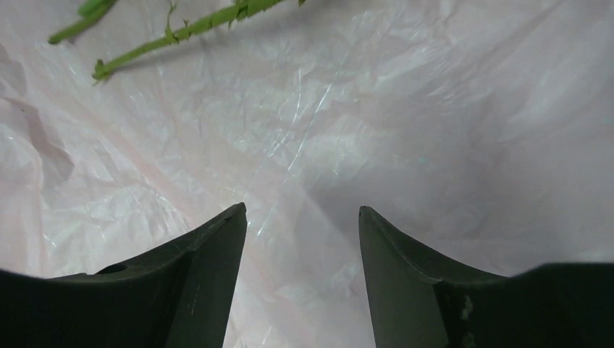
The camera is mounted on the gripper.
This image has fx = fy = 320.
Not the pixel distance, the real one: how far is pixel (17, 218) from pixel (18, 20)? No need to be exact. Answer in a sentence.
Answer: The distance from pixel (17, 218) to pixel (18, 20) is 0.16 m.
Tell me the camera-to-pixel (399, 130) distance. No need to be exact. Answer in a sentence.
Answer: The distance between the lens and pixel (399, 130) is 0.17 m.
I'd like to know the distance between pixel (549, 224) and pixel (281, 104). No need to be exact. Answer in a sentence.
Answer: A string stretched from pixel (549, 224) to pixel (281, 104) would measure 0.16 m.
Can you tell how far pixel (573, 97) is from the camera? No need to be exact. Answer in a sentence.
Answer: The camera sees pixel (573, 97) at a depth of 0.15 m.
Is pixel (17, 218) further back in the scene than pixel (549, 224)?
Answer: yep
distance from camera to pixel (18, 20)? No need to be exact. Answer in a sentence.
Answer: In this image, the depth of pixel (18, 20) is roughly 0.20 m.
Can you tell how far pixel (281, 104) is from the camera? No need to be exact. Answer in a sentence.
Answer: Relative to the camera, pixel (281, 104) sits at a depth of 0.18 m.
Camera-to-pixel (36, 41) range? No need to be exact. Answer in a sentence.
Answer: From the viewpoint of this photo, pixel (36, 41) is 0.20 m away.
